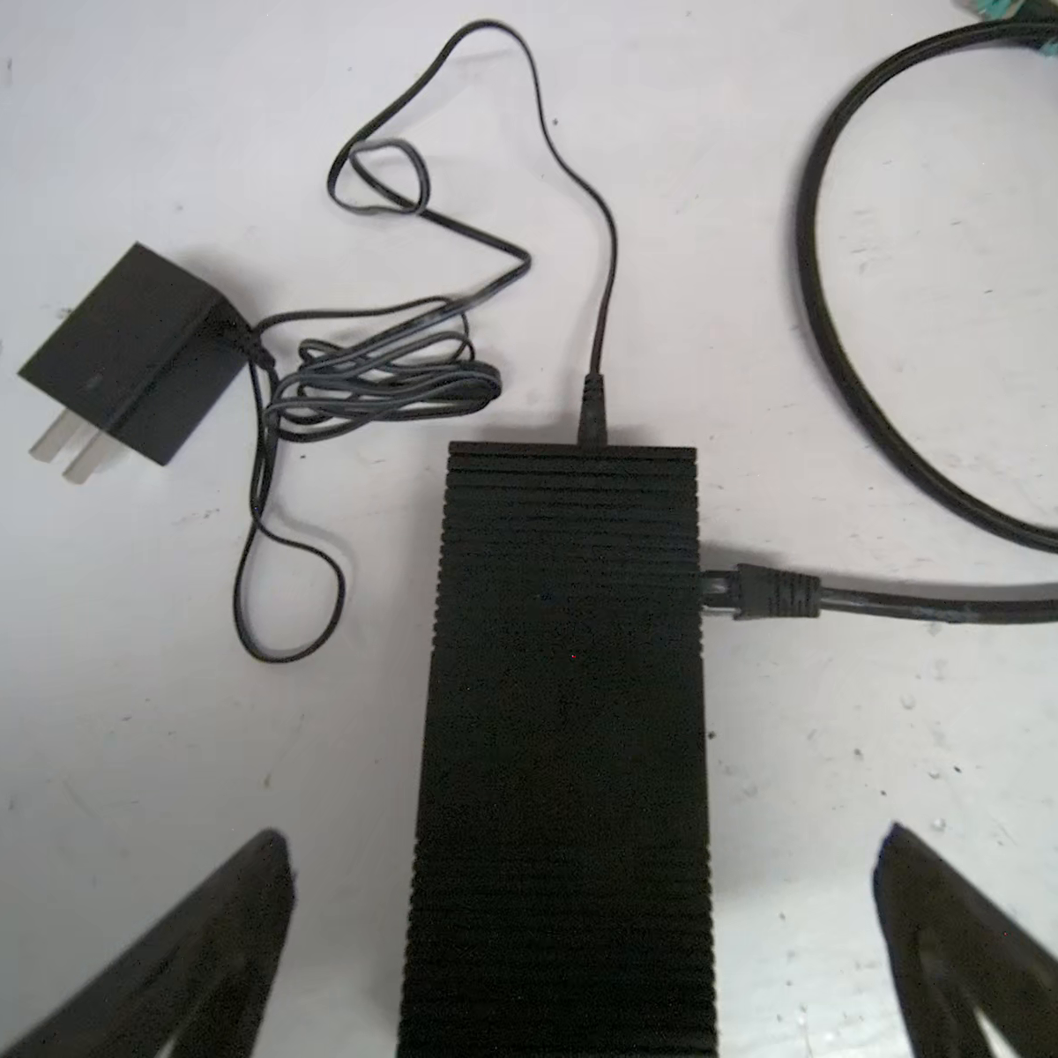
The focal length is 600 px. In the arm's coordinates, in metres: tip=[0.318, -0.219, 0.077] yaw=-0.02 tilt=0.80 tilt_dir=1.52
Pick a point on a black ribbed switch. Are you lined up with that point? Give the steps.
Black ribbed switch: at (562, 733)
Going straight down, the gripper lands at: (569, 826)
Offset right in the picture ≈ -0.001 m
Offset up in the picture ≈ 0.018 m
Picture right, in the arm's axes = (cos(yaw), sin(yaw)) = (cos(-0.02), sin(-0.02)) = (1.000, -0.020)
Picture up, in the arm's axes = (-sin(yaw), cos(yaw)) = (0.020, 1.000)
Move = offset right × picture right + offset up × picture up = -0.001 × (1.000, -0.020) + 0.018 × (0.020, 1.000) = (-0.001, 0.018) m
Target = tip + move = (0.318, -0.219) + (-0.001, 0.018) = (0.317, -0.201) m
Length of the move = √((-0.001)² + 0.018²) = 0.018 m
Lined up (within 0.02 m)? 0.018 < 0.02, so yes
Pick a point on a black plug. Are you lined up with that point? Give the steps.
Black plug: at (765, 592)
Going straight down, the gripper lands at: (569, 826)
Offset right in the picture ≈ 0.052 m
Offset up in the picture ≈ 0.050 m
Picture right, in the arm's axes = (cos(yaw), sin(yaw)) = (cos(-0.02), sin(-0.02)) = (1.000, -0.020)
Picture up, in the arm's axes = (-sin(yaw), cos(yaw)) = (0.020, 1.000)
Move = offset right × picture right + offset up × picture up = 0.052 × (1.000, -0.020) + 0.050 × (0.020, 1.000) = (0.053, 0.049) m
Target = tip + move = (0.318, -0.219) + (0.053, 0.049) = (0.371, -0.170) m
Length of the move = √(0.053² + 0.049²) = 0.072 m
Lined up (within 0.02 m)? 0.072 ≥ 0.02, so no
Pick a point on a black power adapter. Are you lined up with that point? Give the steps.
Black power adapter: at (130, 354)
Going straight down, the gripper lands at: (569, 826)
Offset right in the picture ≈ -0.120 m
Offset up in the picture ≈ 0.113 m
Picture right, in the arm's axes = (cos(yaw), sin(yaw)) = (cos(-0.02), sin(-0.02)) = (1.000, -0.020)
Picture up, in the arm's axes = (-sin(yaw), cos(yaw)) = (0.020, 1.000)
Move = offset right × picture right + offset up × picture up = -0.120 × (1.000, -0.020) + 0.113 × (0.020, 1.000) = (-0.118, 0.115) m
Target = tip + move = (0.318, -0.219) + (-0.118, 0.115) = (0.200, -0.104) m
Length of the move = √((-0.118)² + 0.115²) = 0.165 m
Lined up (within 0.02 m)? 0.165 ≥ 0.02, so no
